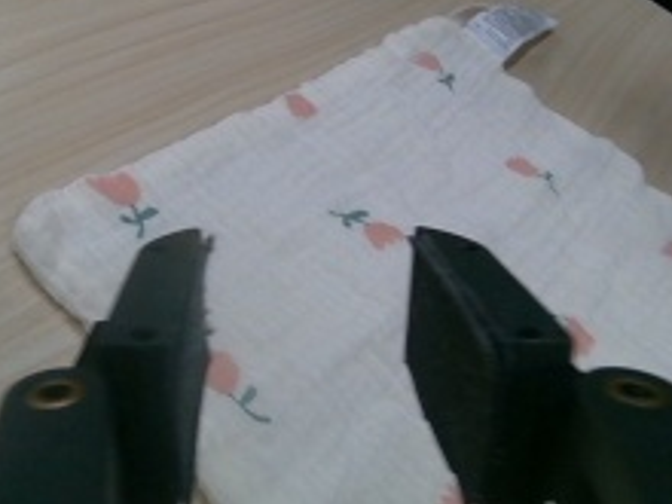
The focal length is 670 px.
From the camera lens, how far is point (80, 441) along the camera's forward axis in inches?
2.35

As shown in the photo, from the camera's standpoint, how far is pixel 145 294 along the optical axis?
8.1cm

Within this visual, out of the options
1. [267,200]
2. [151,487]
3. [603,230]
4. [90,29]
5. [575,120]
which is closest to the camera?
[151,487]

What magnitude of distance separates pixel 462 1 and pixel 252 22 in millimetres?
160

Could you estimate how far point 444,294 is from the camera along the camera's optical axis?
0.089m

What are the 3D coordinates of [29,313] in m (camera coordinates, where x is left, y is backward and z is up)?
(0.090, -0.184, -0.018)

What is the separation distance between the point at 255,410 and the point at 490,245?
0.134 meters

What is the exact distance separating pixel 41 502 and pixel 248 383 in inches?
5.82

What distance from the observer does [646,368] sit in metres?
0.276

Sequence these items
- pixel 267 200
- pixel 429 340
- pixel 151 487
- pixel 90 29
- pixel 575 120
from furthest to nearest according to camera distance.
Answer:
pixel 575 120 > pixel 90 29 > pixel 267 200 > pixel 429 340 > pixel 151 487

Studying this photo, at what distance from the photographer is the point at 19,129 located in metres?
0.223

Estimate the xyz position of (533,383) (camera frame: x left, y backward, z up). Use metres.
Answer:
(-0.021, -0.075, -0.014)

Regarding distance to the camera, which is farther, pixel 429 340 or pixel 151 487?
pixel 429 340

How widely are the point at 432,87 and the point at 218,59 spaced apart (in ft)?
0.372

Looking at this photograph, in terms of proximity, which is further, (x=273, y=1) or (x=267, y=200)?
(x=273, y=1)

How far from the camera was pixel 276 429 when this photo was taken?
0.194 meters

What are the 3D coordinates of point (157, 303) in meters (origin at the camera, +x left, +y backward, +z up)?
(0.022, -0.079, -0.006)

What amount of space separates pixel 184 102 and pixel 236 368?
121 mm

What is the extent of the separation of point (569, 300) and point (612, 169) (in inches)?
4.22

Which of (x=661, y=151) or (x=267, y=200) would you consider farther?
(x=661, y=151)

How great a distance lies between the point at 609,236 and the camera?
0.321m

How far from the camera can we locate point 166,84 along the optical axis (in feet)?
0.875

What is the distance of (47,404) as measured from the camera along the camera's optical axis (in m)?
0.064
